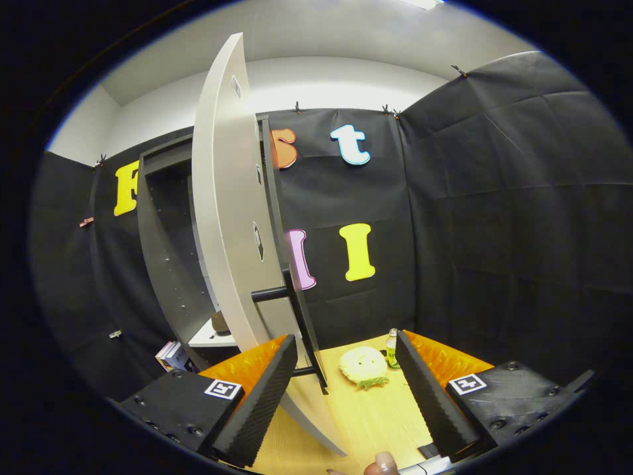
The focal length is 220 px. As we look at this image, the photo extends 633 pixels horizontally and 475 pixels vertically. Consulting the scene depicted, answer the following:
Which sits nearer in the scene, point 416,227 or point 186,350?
point 186,350

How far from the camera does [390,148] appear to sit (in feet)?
3.370

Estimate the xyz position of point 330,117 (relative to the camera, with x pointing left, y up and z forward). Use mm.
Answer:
(-48, 723, 975)

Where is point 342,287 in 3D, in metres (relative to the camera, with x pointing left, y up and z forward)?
(-0.120, -0.274, 0.994)

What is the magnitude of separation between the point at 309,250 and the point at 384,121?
93.0cm

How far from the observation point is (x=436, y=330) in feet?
3.061

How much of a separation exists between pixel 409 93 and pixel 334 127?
73.1 cm

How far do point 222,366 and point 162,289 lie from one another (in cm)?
50.3

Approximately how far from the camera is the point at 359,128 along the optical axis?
1001mm

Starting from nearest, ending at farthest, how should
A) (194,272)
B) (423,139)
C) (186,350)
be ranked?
1. (186,350)
2. (194,272)
3. (423,139)

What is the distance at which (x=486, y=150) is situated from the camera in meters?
0.536

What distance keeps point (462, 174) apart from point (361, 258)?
637 mm

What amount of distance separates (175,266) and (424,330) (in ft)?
4.091

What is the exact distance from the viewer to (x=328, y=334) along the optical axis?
0.991 meters

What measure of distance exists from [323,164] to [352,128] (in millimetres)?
298

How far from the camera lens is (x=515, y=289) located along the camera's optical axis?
0.491m

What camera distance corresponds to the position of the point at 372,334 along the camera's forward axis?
40.52 inches

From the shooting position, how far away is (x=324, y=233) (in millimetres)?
977

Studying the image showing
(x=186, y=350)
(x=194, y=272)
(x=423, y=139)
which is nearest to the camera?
(x=186, y=350)

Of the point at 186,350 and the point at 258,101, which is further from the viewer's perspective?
the point at 258,101

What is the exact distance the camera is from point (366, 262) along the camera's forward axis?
1010 millimetres

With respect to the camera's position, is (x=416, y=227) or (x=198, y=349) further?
(x=416, y=227)

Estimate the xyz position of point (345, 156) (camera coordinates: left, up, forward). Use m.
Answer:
(-0.133, 0.455, 0.986)
